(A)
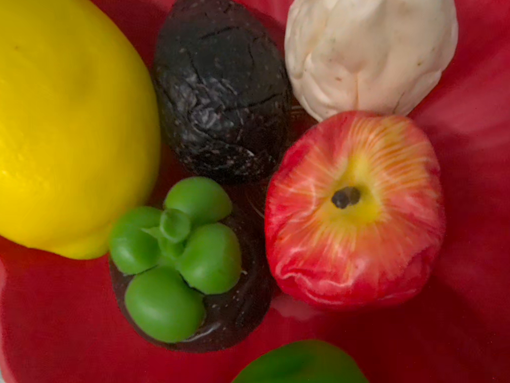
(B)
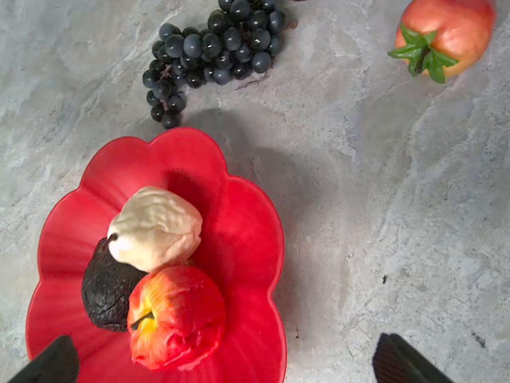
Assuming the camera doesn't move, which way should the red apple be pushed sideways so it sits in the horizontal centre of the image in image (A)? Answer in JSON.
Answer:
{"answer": "left"}
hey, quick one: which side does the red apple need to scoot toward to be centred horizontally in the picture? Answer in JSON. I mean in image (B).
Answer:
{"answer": "right"}
